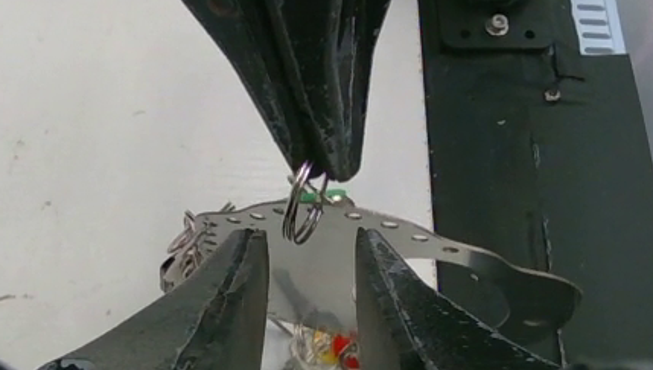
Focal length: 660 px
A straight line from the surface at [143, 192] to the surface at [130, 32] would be 4.1 in long.
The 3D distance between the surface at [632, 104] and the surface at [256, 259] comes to 13.3 in.
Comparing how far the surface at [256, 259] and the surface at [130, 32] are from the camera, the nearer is the surface at [256, 259].
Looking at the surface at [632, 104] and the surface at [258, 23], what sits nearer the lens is the surface at [258, 23].
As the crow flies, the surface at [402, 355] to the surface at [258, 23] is 2.5 in.
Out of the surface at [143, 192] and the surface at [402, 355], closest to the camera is the surface at [402, 355].
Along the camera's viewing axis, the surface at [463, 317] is 3.8 in out.
